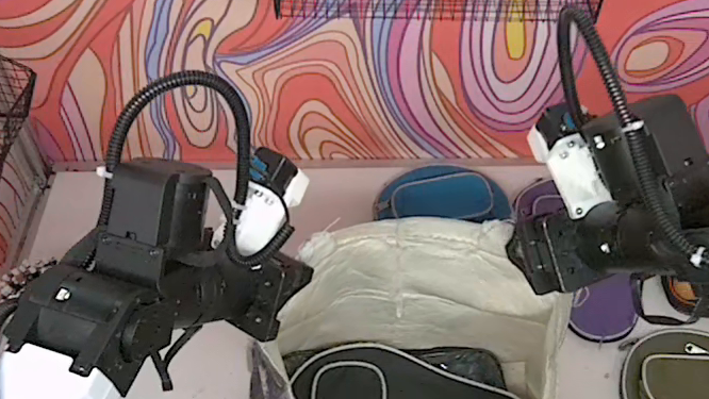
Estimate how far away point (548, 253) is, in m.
0.62
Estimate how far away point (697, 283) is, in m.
0.49
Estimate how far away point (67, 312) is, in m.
0.48
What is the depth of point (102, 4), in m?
1.04
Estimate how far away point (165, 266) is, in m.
0.53
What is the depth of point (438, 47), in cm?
110.7
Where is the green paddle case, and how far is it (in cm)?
(688, 384), 98.1 cm
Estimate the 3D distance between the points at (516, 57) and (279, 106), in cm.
35.9
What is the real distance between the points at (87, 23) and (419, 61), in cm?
46.1
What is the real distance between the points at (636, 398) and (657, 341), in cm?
8.8
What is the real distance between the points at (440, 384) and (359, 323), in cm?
11.8
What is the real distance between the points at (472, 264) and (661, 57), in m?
0.56
